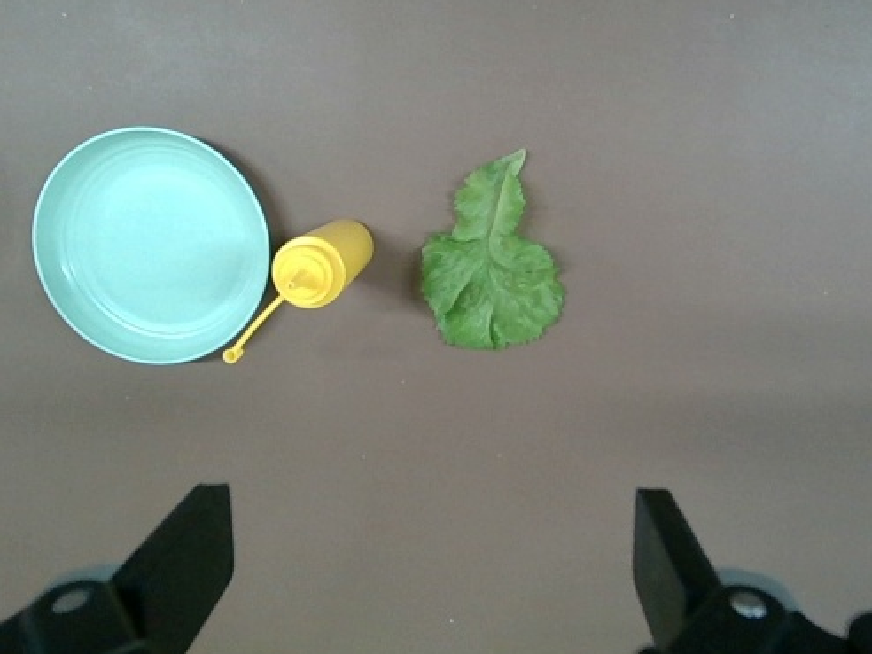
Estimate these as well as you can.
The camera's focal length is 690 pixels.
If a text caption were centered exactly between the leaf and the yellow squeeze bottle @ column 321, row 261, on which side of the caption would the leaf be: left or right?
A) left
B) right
B
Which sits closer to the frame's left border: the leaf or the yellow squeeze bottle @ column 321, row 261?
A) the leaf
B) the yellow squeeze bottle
B
